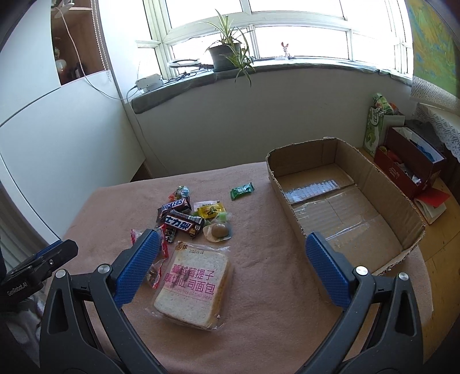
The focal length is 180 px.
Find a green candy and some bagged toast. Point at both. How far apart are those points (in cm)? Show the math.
Green candy: pixel (242, 190), depth ≈ 33.2 cm
Bagged toast: pixel (195, 288), depth ≈ 17.5 cm
Gap across the image ≈ 12.3 cm
Depth gap = 33.2 − 17.5 = 15.7 cm
Distance = √(gap across the image² + depth gap²) = √(12.3² + 15.7²) = 19.9 cm
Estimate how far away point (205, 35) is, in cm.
102.4
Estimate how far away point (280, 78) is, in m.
0.60
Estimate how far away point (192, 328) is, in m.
0.16
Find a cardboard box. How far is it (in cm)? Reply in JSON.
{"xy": [382, 184], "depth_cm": 20.5}
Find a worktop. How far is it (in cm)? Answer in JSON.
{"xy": [259, 288], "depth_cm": 19.2}
